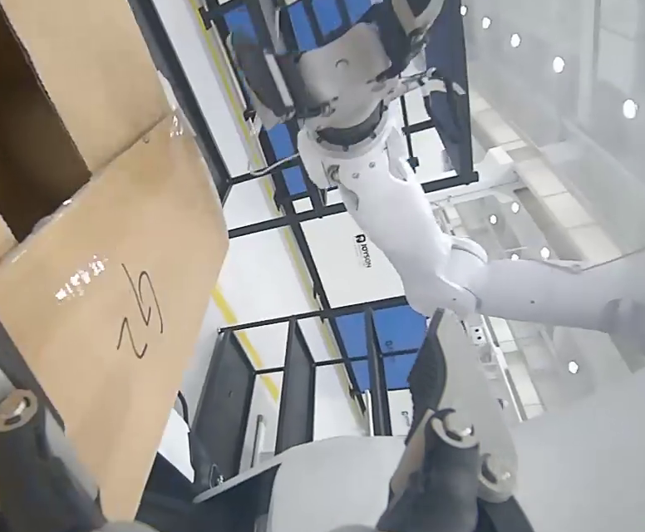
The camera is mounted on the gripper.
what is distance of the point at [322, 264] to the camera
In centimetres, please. Its depth is about 376.0 centimetres.
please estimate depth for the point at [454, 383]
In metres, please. Roughly 0.105 metres from the viewpoint.
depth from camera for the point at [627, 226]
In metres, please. Roughly 4.627 metres from the viewpoint.
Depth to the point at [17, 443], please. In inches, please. It's about 2.4 inches away.
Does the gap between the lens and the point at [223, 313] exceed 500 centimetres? No.
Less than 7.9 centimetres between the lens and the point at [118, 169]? No.
